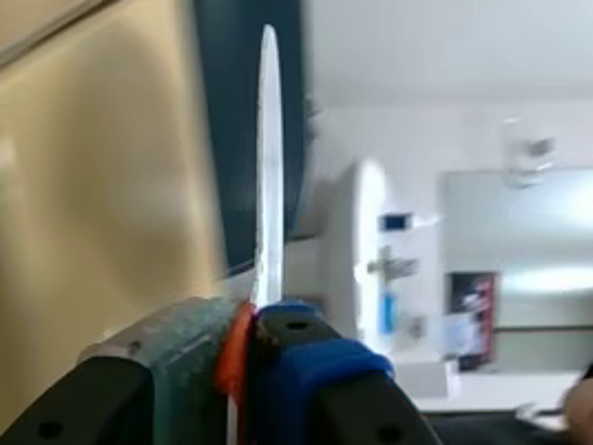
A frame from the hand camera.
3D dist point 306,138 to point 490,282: 229.9 centimetres
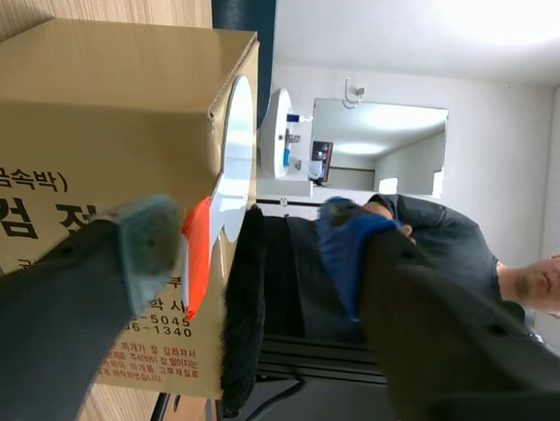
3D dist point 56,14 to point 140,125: 12.7 centimetres
